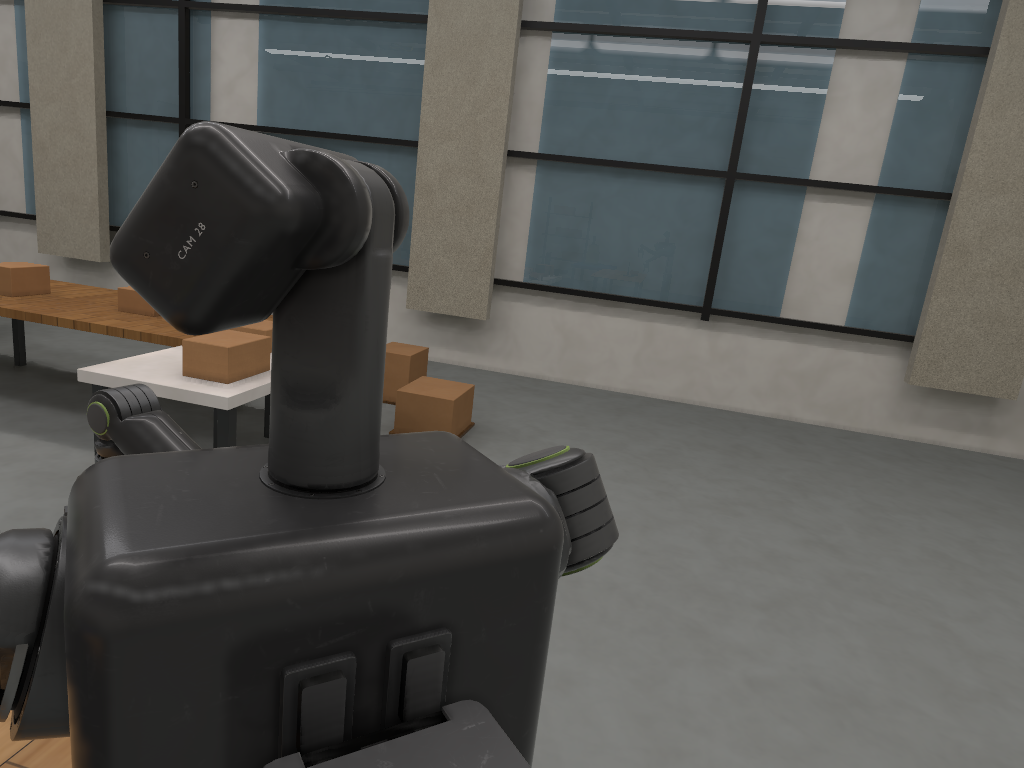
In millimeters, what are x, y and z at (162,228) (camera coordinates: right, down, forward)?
(-174, -77, 338)

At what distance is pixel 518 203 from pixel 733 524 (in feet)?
13.76

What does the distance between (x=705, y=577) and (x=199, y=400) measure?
262.6 cm

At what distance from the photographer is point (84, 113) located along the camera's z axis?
7734mm

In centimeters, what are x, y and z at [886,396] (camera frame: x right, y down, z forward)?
(367.0, 12.2, 665.8)

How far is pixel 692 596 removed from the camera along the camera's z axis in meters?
3.33

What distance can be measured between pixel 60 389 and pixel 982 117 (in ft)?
25.71

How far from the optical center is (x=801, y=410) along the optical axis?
6872mm

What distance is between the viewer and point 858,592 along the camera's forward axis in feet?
11.68

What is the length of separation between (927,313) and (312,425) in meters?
6.96

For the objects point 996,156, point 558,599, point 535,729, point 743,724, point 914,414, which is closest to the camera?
point 535,729

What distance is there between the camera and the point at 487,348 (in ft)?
24.65

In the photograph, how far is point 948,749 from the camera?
2483mm

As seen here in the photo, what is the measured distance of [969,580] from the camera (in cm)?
384.6

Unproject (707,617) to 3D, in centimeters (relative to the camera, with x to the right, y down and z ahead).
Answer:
(91.0, 108.6, 316.1)

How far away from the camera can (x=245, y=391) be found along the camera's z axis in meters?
3.13

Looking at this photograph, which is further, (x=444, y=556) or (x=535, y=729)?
(x=535, y=729)

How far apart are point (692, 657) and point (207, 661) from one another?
9.361 feet

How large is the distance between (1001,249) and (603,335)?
358.9cm

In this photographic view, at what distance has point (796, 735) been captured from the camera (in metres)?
2.46

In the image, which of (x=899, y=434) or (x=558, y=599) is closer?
(x=558, y=599)

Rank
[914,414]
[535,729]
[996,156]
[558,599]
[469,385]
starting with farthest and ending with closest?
1. [914,414]
2. [996,156]
3. [469,385]
4. [558,599]
5. [535,729]

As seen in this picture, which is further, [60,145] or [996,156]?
[60,145]
